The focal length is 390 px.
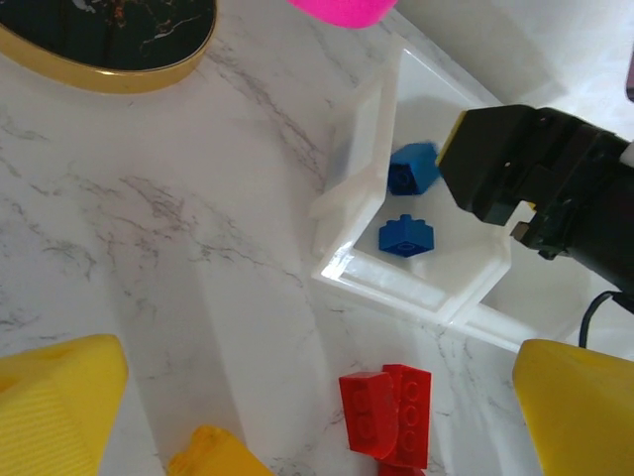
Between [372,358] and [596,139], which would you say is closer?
[596,139]

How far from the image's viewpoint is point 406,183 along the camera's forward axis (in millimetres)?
311

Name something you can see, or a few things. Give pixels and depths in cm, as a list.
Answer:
- counter (149, 248): 22.3 cm

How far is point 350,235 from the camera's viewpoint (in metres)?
0.23

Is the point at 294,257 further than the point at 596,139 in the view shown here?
Yes

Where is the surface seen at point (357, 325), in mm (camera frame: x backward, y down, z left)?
(-289, 67, -31)

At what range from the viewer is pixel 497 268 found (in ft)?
0.91

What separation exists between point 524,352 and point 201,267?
187mm

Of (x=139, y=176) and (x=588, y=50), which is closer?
(x=139, y=176)

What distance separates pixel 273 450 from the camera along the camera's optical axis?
231mm

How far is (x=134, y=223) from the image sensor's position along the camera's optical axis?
0.22m

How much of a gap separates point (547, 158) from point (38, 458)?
21.3 cm

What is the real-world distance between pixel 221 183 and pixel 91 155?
7.7 cm

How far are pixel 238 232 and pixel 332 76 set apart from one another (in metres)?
0.18

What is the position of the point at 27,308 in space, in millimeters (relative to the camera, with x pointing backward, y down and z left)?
(-185, 35, 139)

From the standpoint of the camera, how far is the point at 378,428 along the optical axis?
23.8cm

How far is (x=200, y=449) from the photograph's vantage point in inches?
7.52

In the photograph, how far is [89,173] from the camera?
0.709 ft
